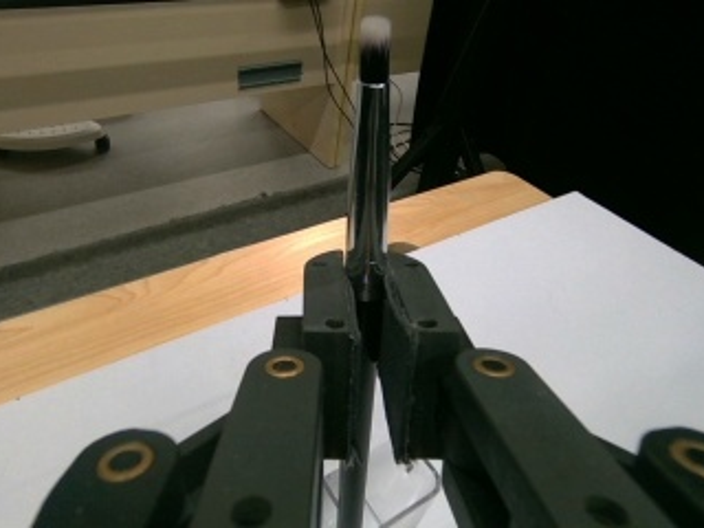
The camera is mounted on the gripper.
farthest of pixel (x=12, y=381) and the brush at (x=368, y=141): Pixel (x=12, y=381).
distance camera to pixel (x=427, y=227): 53 centimetres.
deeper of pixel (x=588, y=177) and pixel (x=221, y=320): Pixel (x=588, y=177).
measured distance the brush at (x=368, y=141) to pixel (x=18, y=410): 31 centimetres.
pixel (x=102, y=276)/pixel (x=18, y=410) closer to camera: Pixel (x=18, y=410).
